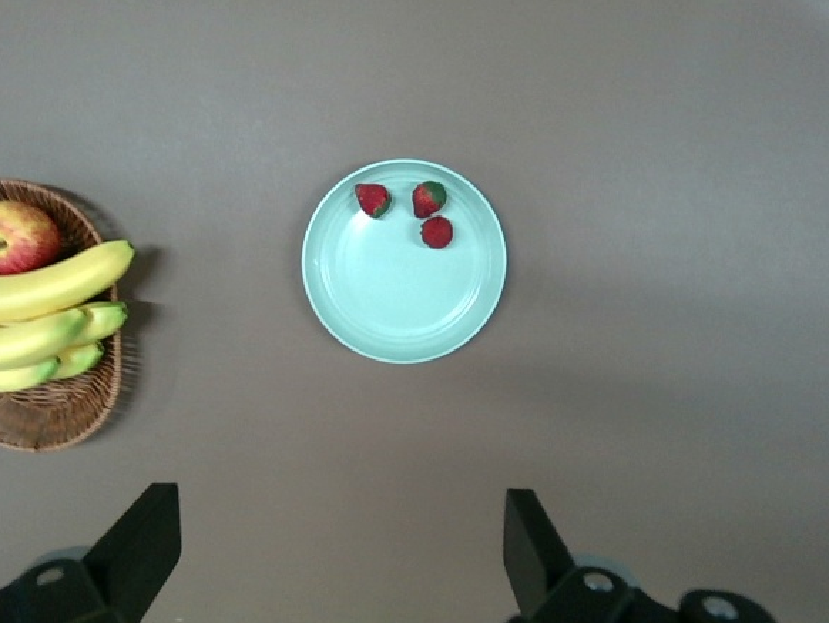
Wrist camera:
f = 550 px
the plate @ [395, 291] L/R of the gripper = Right
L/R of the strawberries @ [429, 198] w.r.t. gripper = Right
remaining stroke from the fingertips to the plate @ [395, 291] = 40.3cm
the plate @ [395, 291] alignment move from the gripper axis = 2.7cm right, then 4.7cm up
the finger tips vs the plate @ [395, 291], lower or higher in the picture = Lower
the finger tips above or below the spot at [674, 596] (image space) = Above
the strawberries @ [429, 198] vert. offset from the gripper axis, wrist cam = 13.6cm up
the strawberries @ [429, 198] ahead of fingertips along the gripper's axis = 36.5cm
